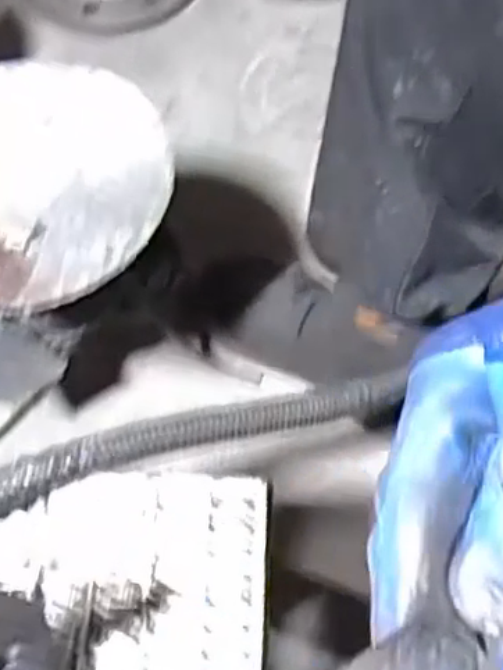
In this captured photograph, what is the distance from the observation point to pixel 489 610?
210mm

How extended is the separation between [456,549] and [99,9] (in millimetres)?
766

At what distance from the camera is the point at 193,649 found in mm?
435

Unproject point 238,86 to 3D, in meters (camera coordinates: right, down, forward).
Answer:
(-0.012, -0.243, 0.850)

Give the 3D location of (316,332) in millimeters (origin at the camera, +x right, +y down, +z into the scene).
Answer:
(46, -2, 624)

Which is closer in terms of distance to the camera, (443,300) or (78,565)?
(78,565)

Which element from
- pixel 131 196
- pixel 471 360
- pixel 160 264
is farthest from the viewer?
pixel 160 264

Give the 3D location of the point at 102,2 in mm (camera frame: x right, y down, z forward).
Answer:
(-146, -326, 854)

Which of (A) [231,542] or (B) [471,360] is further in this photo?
(A) [231,542]

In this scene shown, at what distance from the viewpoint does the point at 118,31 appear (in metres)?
0.861

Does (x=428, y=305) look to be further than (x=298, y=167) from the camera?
No

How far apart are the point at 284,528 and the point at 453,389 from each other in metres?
0.445

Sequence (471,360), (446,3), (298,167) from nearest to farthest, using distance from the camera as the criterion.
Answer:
1. (471,360)
2. (446,3)
3. (298,167)

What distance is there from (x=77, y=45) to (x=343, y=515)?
0.526 meters

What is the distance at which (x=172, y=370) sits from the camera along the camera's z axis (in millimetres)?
709

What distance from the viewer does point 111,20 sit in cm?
85.8

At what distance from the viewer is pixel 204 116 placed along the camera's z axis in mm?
823

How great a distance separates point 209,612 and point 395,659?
251 millimetres

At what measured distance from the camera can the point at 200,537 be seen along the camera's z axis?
1.492 ft

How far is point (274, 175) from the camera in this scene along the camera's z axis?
0.813 metres

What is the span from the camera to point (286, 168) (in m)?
0.811

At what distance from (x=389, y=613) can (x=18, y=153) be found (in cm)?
38.3

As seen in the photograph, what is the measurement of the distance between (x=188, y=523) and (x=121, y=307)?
9.54 inches
